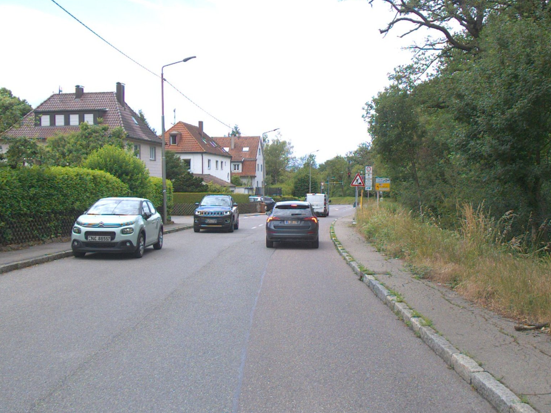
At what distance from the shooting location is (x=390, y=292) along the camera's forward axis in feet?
30.1

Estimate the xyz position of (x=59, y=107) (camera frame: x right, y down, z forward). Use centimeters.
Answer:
(-2039, -891, 5510)

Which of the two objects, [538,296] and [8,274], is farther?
[8,274]

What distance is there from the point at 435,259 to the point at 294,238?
6315 mm

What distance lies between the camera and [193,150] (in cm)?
7386

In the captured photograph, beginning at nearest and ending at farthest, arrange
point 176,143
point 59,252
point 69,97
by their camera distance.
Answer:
point 59,252 < point 69,97 < point 176,143

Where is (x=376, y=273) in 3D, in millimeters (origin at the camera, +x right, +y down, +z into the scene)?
(2011, 1267, 11476)

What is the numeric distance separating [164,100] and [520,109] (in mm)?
19693

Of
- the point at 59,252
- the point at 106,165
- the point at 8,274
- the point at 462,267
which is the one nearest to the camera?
the point at 462,267

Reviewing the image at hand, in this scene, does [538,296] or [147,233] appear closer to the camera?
[538,296]

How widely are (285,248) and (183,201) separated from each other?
30.6 m

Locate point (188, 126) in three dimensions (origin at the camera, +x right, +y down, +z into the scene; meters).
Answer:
(-11.92, -10.49, 79.93)

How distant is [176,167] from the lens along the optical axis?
68364 millimetres

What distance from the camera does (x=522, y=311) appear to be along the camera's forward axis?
7.35m

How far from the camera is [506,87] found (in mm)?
14707

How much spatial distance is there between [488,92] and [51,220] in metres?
13.1

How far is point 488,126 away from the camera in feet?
49.9

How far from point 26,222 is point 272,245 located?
7.20 meters

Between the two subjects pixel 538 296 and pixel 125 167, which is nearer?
pixel 538 296

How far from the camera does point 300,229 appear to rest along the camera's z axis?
17.8 metres

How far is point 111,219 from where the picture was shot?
1455 centimetres

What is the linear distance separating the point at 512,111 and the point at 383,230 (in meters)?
6.16

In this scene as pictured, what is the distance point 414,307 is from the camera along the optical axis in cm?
801
